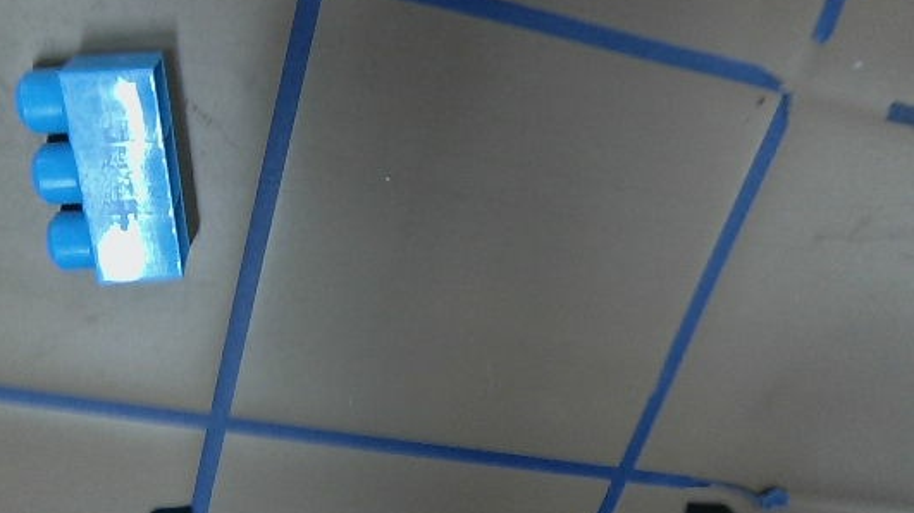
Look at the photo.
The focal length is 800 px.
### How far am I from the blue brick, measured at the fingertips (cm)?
22.2

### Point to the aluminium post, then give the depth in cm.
No aluminium post in view.

